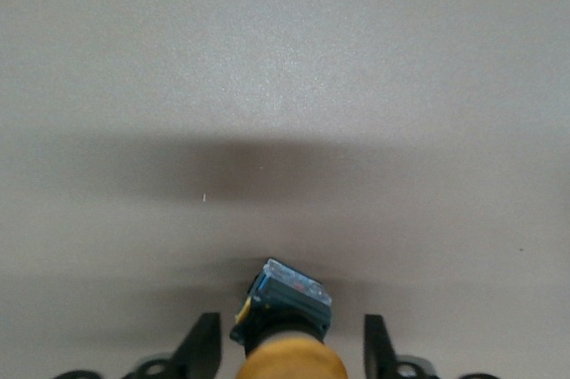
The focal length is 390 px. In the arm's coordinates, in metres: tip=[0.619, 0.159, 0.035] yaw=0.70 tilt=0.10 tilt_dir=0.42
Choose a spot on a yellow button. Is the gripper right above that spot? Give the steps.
Yellow button: pixel (290, 378)
Where the gripper would land: (295, 335)
Gap right in the picture: about -0.003 m
Gap up in the picture: about 0.009 m (as if seen from straight overhead; perspective puts the point's pixel below the landing spot)
Picture right, in the arm's axes = (cos(yaw), sin(yaw)) = (cos(0.70), sin(0.70)) = (0.765, 0.644)
Picture up, in the arm's axes = (-sin(yaw), cos(yaw)) = (-0.644, 0.765)
Move = gap right * picture right + gap up * picture up = -0.003 * (0.765, 0.644) + 0.009 * (-0.644, 0.765) = (-0.008, 0.005) m
Goal = tip + move = (0.619, 0.159) + (-0.008, 0.005) = (0.611, 0.164) m
Distance to move = sqrt((-0.008)^2 + 0.005^2) = 0.009 m
Lined up (within 0.02 m)? 0.009 < 0.02, so yes
